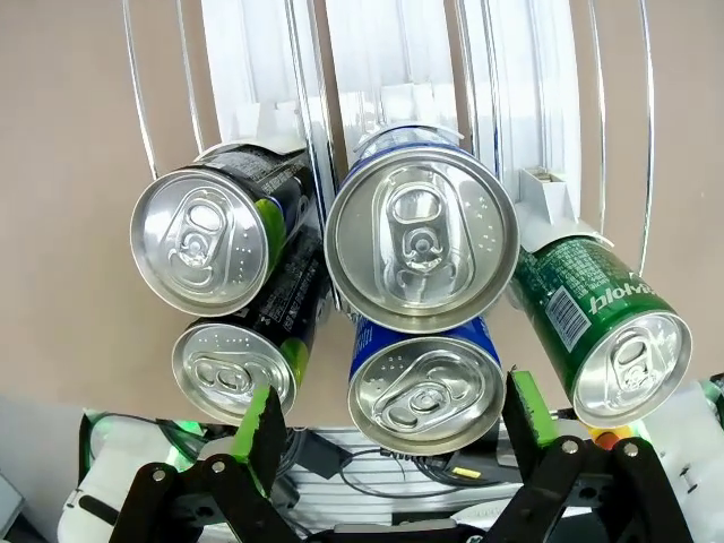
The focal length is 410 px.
Tell me whether the blue can @ (425, 395) is left or right of the green Chilsung can @ (617, 344) in the image. Left
Is the blue can @ (425, 395) narrow enough for the jaws at an opening of 8 cm? Yes
